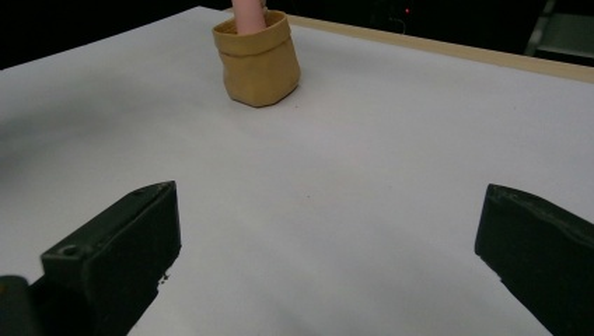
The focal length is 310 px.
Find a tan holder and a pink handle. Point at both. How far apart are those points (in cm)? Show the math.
Tan holder: at (258, 59), depth ≈ 28.9 cm
Pink handle: at (248, 16), depth ≈ 30.6 cm
Offset in the image plane ≈ 5.2 cm
Depth offset = 30.6 - 28.9 = 1.7 cm
Total distance = √(offset in the image plane² + depth offset²) = √(5.2² + 1.7²) = 5.5 cm
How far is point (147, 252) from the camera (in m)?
0.072
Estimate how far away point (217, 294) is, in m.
0.177
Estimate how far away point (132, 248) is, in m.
0.067
